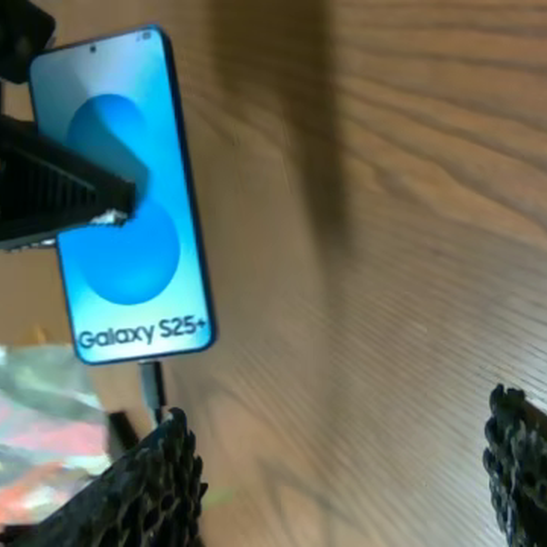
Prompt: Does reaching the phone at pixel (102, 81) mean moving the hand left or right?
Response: Left.

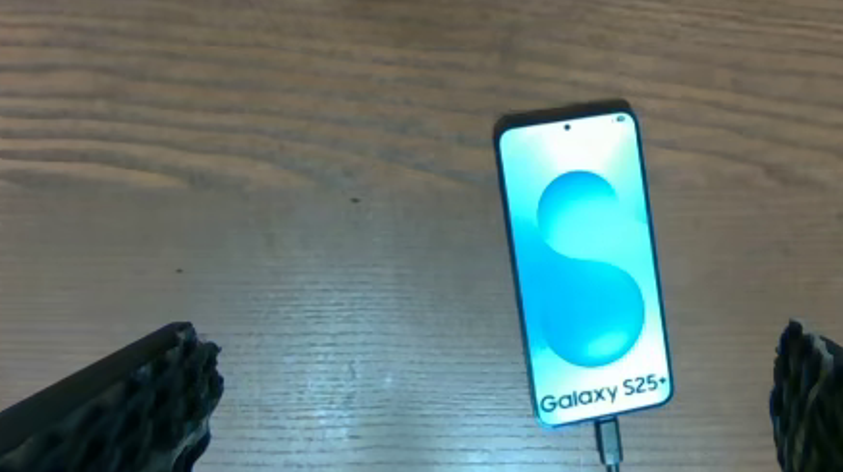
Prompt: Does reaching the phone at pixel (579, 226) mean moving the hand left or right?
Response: Right.

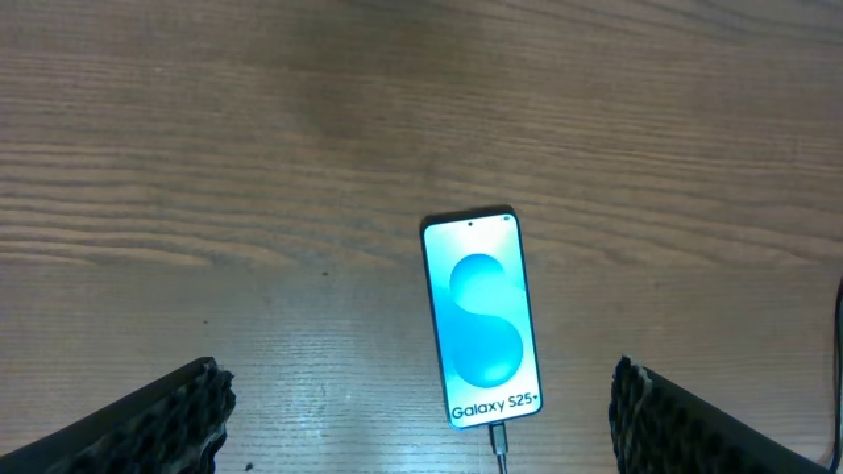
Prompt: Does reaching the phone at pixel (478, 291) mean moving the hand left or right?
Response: Right.

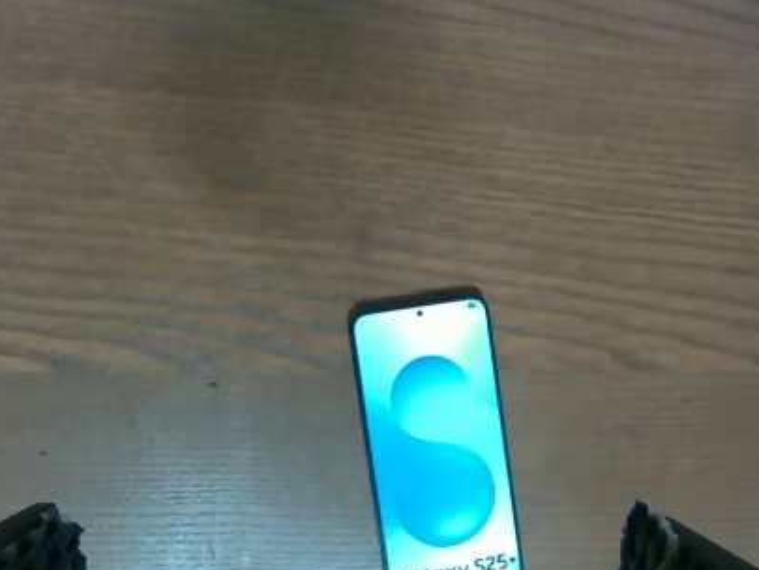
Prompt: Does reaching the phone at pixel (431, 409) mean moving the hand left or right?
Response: Right.

